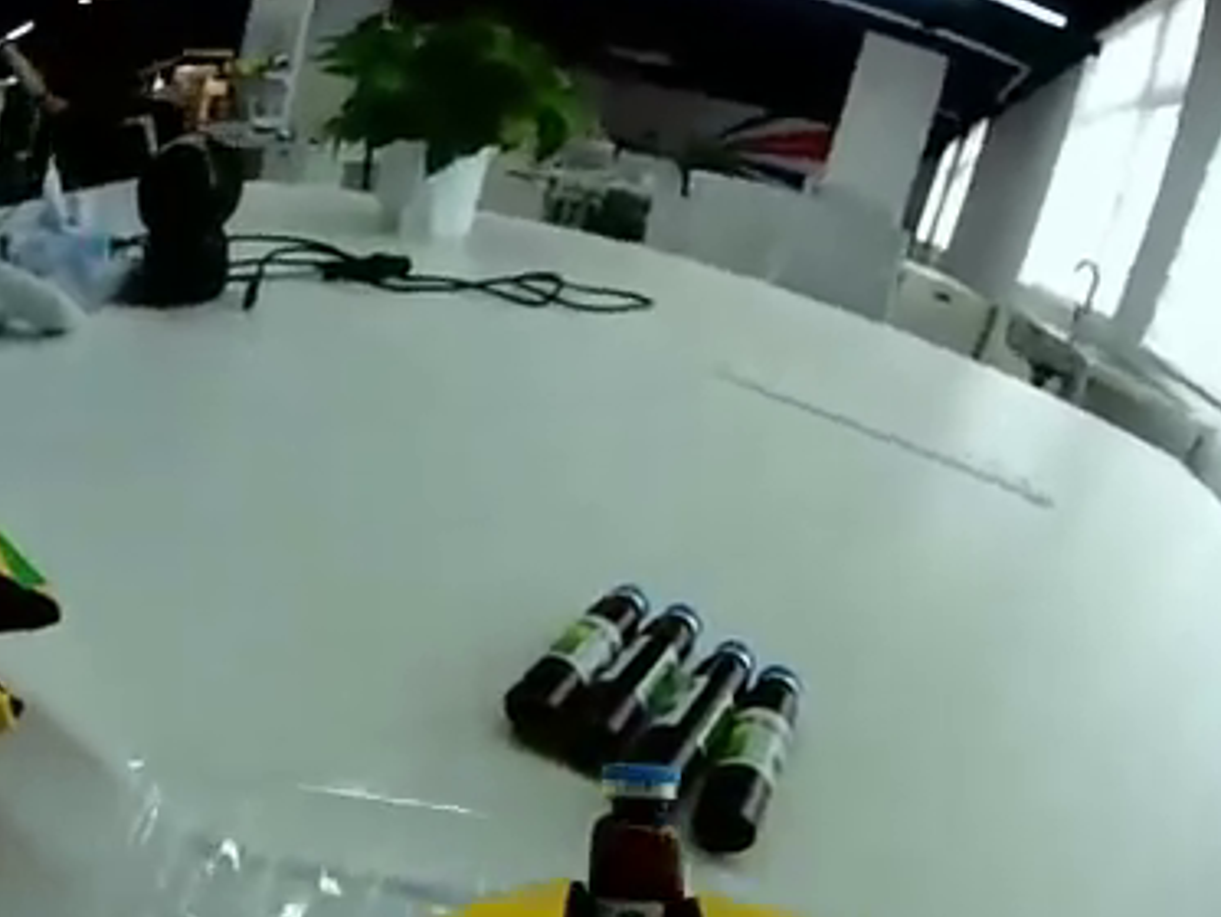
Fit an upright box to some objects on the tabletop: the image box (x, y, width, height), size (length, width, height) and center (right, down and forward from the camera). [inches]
- black object: [691, 665, 111, 190]; [2.5, 0.8, 0.7]; [1.5, 3.4, 7.2] in
- black object: [504, 586, 144, 164]; [2.6, 0.7, 0.7]; [-0.3, 2.5, 8.2] in
- black object: [566, 606, 135, 164]; [2.6, 0.8, 0.7]; [0.4, 2.8, 7.9] in

